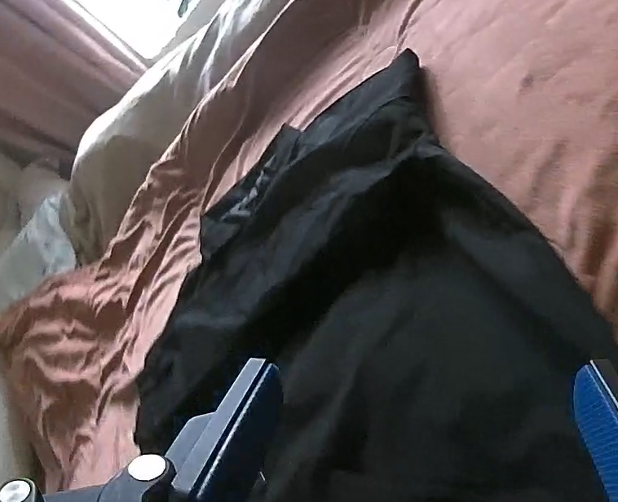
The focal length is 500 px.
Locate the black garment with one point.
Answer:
(401, 420)

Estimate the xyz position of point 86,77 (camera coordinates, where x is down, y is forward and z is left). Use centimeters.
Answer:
(-57.9, 161.2, 80.5)

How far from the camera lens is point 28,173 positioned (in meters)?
1.810

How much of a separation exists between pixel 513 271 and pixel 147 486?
0.228 meters

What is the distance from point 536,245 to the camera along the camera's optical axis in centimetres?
25.5

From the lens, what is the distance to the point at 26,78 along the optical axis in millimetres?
1573

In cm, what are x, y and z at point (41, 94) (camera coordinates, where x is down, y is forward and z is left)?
(-53.0, 161.5, 99.0)

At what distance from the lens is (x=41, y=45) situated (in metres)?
1.519

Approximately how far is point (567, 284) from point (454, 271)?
89 mm

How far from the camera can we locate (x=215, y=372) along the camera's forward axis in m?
0.456

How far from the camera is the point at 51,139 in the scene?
67.73 inches

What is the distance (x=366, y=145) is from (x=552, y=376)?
0.265 meters

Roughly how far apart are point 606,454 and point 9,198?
2.138m

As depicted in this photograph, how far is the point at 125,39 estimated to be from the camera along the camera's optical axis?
5.458ft

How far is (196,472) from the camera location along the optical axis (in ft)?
0.274
